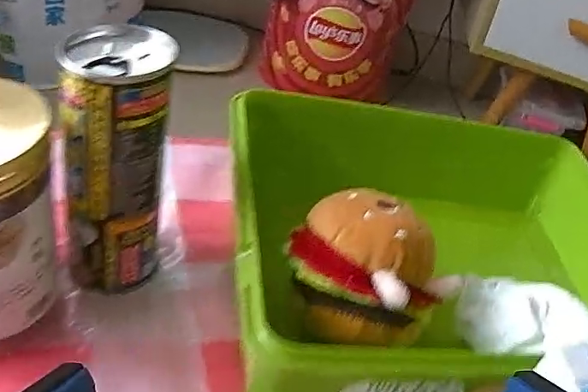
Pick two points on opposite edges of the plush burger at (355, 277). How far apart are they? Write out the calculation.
Physical size ≈ 6.7 cm
Endpoints: (306, 305), (431, 235)
Size in pixels = √((431 - 306)² + (305 - 235)²) = 143 px
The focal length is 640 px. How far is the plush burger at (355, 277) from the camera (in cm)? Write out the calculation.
Distance = focal length × physical size / size in pixels = 640 × 6.7 / 143 = 30.0 cm
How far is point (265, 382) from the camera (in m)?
0.26
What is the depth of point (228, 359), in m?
0.31
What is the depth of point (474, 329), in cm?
32.0
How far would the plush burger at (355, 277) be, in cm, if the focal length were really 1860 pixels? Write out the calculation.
Distance = focal length × physical size / size in pixels = 1860 × 6.7 / 143 = 87.1 cm
